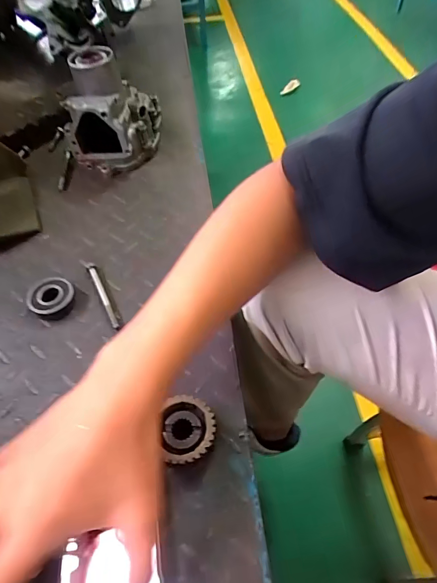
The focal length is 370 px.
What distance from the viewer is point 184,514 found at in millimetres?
302

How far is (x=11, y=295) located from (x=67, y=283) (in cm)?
7.1

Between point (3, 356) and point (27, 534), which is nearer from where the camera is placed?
point (27, 534)

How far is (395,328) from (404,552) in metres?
0.72

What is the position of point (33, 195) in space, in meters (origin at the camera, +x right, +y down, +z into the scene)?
(-0.278, -0.145, 0.565)

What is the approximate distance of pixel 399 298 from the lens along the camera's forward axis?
40.1 cm

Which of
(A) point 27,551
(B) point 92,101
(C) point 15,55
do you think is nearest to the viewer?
(A) point 27,551

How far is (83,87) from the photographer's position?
55.9cm

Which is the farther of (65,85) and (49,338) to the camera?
(65,85)

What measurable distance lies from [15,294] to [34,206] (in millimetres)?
166

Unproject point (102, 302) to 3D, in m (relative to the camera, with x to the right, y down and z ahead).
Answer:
(-0.134, 0.013, 0.432)

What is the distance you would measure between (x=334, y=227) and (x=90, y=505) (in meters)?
0.27

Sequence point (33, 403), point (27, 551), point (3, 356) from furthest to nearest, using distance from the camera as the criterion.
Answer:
point (3, 356), point (33, 403), point (27, 551)

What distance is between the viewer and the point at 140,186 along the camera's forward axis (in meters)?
0.55

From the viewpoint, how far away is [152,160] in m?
0.60

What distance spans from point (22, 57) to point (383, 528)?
1.37m

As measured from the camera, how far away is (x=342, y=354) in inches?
16.65

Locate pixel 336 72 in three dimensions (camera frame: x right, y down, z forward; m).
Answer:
(0.217, -0.403, 0.689)

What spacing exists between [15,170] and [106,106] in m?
0.18

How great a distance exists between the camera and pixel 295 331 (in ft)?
1.34

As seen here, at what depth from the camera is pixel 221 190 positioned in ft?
5.85

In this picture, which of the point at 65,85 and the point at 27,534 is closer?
the point at 27,534

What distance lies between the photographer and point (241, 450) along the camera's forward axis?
33.2 centimetres
